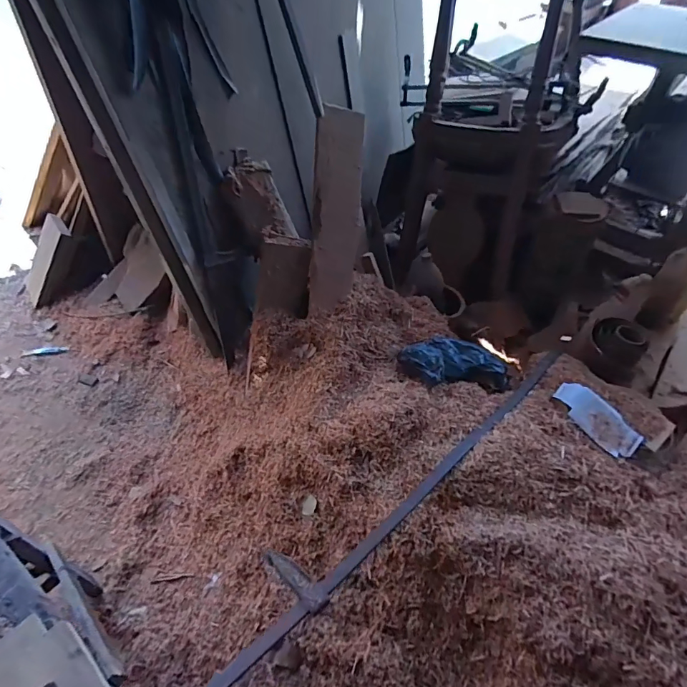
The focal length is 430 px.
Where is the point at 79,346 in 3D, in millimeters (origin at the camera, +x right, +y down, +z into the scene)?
(-966, 9, 1569)

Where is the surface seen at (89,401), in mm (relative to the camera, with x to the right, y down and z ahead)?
(-838, 193, 1419)

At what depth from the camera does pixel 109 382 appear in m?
1.479

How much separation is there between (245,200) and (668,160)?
1.917 meters

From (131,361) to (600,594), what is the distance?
146.0cm

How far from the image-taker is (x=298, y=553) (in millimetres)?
925

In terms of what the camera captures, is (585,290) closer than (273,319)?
No

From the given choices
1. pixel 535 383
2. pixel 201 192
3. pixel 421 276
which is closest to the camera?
pixel 201 192

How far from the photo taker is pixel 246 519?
1030 mm

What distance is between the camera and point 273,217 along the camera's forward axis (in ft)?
3.772

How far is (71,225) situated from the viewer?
1.551m

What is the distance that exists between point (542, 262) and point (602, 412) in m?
0.668

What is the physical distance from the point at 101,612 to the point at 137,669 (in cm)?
17.6

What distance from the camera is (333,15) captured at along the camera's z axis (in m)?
1.268

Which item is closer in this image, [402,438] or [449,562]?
[449,562]

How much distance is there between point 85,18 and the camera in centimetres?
72.1

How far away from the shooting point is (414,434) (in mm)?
945

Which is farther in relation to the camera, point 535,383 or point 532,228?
point 532,228

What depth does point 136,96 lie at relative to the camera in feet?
2.705

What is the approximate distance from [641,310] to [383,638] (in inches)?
50.56

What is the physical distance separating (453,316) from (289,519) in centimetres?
81.6

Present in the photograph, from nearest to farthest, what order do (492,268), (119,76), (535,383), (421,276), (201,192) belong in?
1. (119,76)
2. (201,192)
3. (535,383)
4. (421,276)
5. (492,268)

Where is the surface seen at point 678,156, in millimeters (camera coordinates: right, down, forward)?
(1450, -811, 1862)
